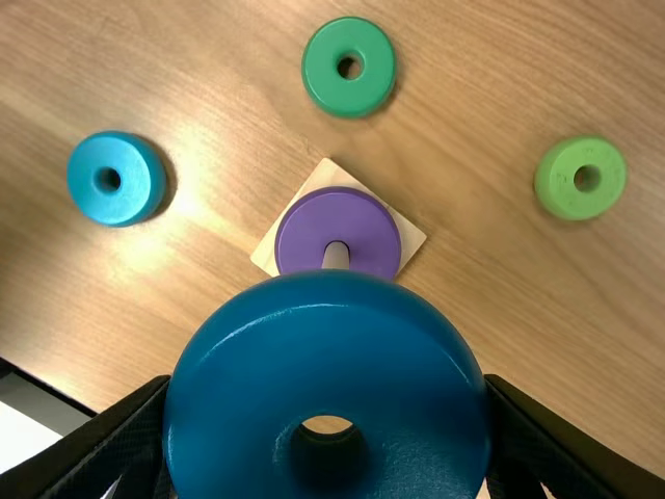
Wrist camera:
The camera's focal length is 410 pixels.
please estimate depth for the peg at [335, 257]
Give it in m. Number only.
0.216
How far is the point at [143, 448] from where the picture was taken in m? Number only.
0.063
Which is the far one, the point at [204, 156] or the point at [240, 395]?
point at [204, 156]
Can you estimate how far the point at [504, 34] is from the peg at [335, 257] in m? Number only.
0.181
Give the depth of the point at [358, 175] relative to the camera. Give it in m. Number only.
0.272
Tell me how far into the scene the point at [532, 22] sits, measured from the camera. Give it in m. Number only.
0.251
